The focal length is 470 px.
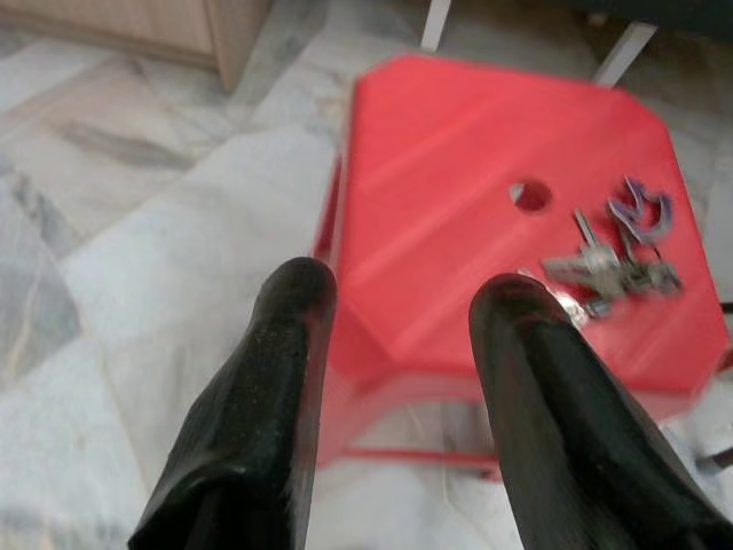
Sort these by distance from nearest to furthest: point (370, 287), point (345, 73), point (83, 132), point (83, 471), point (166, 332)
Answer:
1. point (370, 287)
2. point (83, 471)
3. point (166, 332)
4. point (83, 132)
5. point (345, 73)

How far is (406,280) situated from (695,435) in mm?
723

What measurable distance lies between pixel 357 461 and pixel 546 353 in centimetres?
63.9

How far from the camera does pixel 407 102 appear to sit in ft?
1.158

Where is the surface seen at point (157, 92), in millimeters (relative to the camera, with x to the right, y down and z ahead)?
(-405, -350, 893)

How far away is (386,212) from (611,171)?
0.178m

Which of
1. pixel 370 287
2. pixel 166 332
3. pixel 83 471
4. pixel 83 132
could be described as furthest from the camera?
pixel 83 132

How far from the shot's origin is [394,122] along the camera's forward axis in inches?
13.49

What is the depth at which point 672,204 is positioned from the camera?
12.55 inches

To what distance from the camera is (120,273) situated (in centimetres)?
73.0

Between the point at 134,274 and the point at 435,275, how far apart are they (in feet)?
1.985

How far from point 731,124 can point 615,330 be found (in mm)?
1067

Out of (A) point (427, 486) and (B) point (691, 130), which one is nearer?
(A) point (427, 486)

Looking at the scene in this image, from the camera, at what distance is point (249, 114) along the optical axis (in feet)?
2.947

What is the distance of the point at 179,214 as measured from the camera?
2.596 feet

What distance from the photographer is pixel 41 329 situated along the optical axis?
26.67 inches

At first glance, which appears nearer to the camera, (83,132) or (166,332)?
(166,332)

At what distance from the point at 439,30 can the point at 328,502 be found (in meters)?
0.930

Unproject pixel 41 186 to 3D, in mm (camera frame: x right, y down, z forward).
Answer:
(-552, -148, 784)

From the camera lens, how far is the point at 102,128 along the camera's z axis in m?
0.846

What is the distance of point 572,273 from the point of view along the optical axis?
0.292m

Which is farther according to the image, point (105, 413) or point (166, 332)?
point (166, 332)

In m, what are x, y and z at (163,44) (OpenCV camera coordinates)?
(-0.369, -0.415, 0.835)
